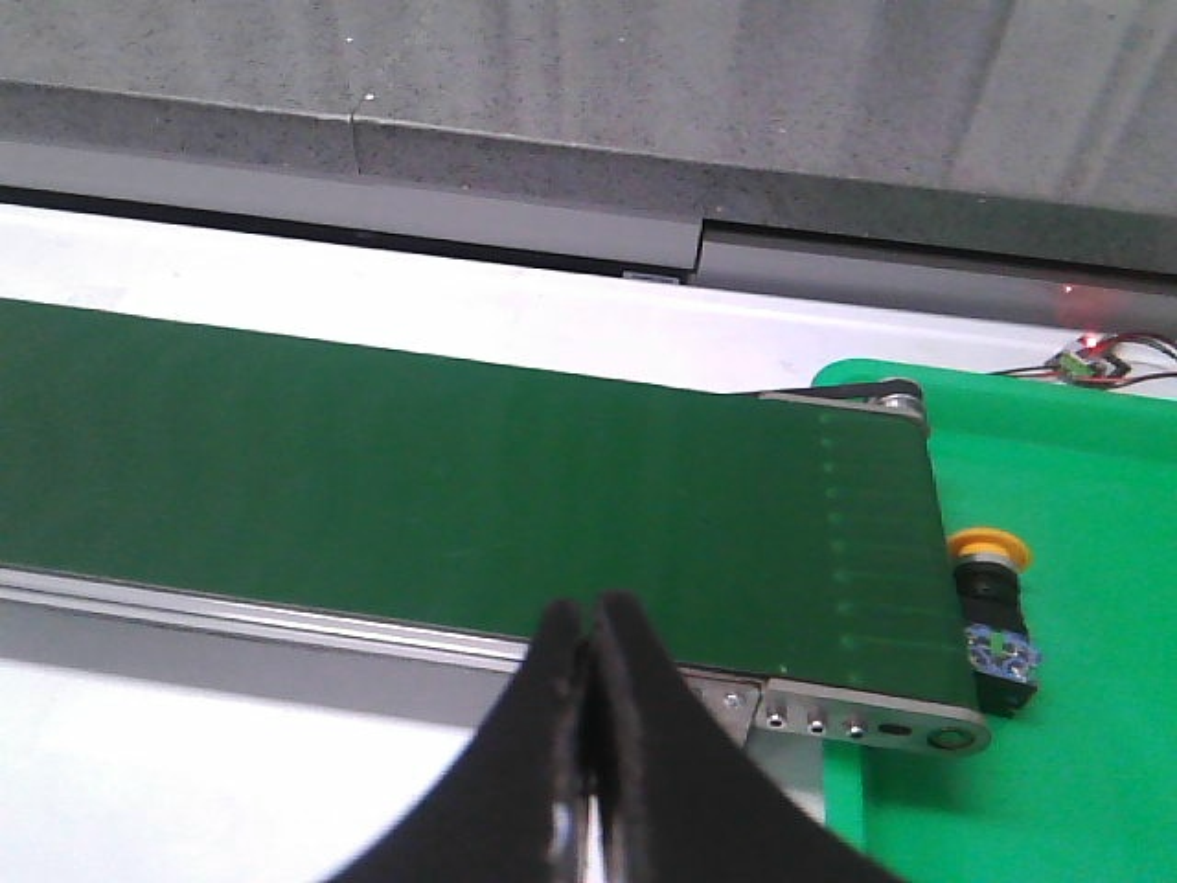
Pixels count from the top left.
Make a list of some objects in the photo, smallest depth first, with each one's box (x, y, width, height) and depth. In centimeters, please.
1. dark green board: [0, 302, 975, 404], 37.1 cm
2. dark green board: [818, 361, 359, 522], 37.3 cm
3. orange ring: [947, 526, 85, 46], 42.1 cm

